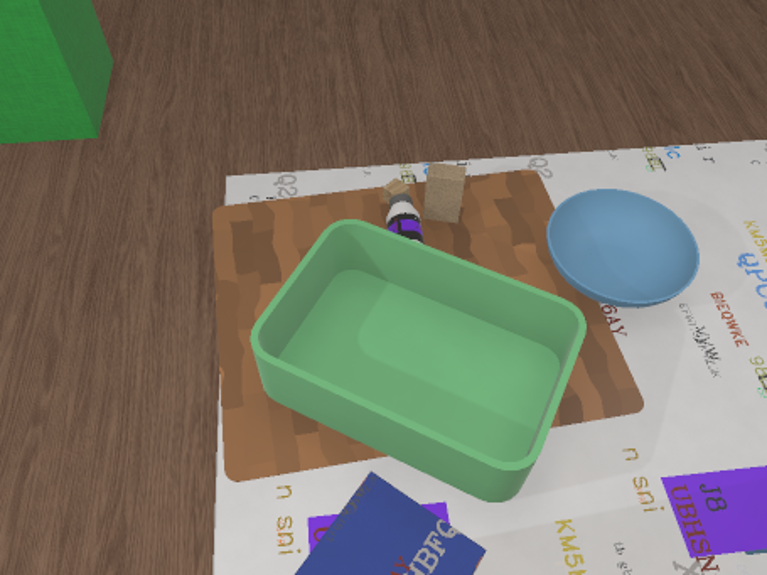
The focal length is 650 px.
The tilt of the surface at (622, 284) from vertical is 89 deg.
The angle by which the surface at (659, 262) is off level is 33 deg.
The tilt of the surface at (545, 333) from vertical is 0 deg.
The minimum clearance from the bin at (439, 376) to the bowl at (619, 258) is 0.06m.
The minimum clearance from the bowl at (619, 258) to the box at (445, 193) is 0.11m.
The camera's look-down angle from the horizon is 53 deg.
